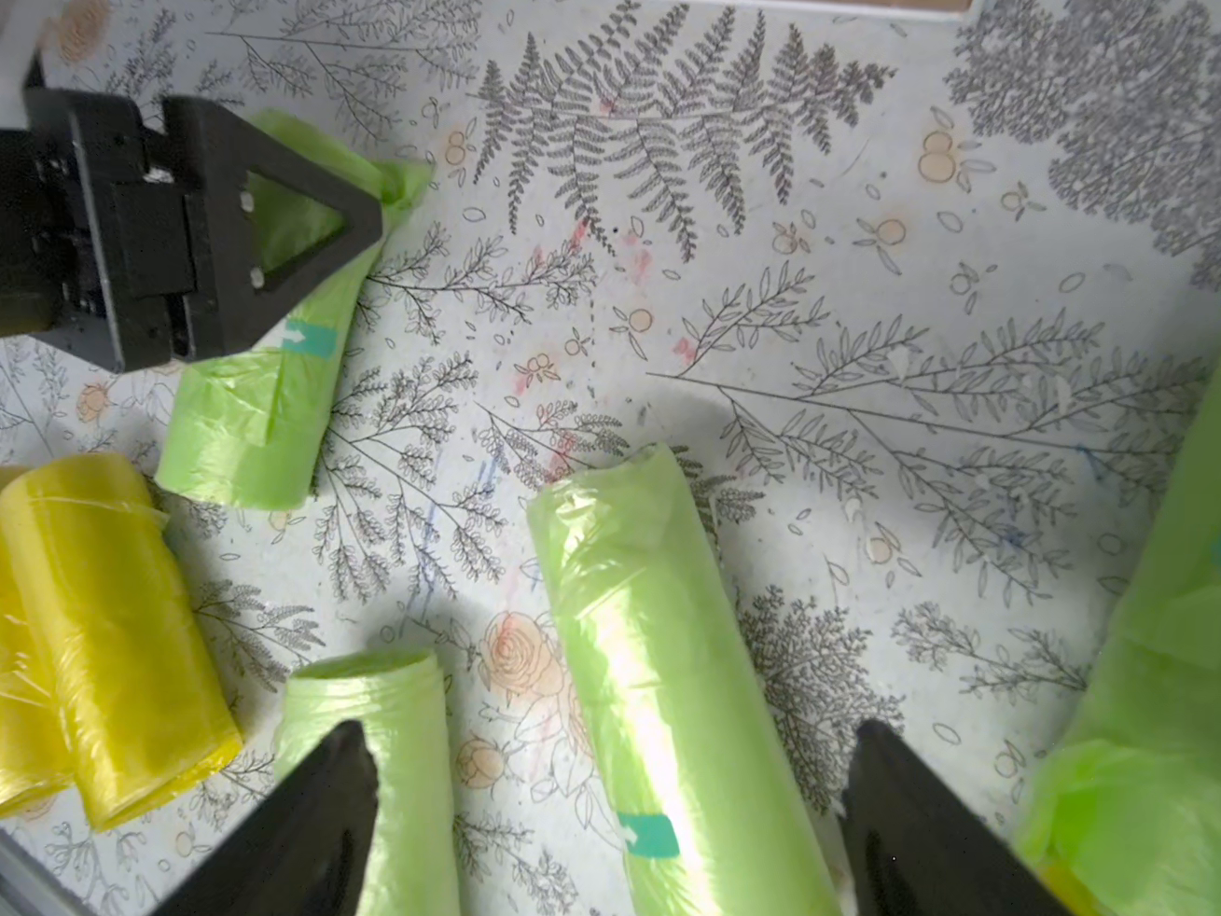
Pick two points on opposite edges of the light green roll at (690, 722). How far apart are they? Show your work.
Real span ≈ 4.9 cm
Opposite edges: (595, 755), (763, 698)
Apparent span = √((763 − 595)² + (755 − 698)²) = 177 px
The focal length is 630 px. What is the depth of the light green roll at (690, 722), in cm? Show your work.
Depth = focal length × real span ÷ apparent span = 630 × 4.9 ÷ 177 = 17.4 cm
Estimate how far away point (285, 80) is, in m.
0.292
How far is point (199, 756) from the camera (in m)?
0.235
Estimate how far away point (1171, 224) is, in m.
0.185
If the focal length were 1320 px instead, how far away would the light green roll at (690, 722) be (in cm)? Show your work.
Depth = focal length × real span ÷ apparent span = 1320 × 4.9 ÷ 177 = 36.5 cm
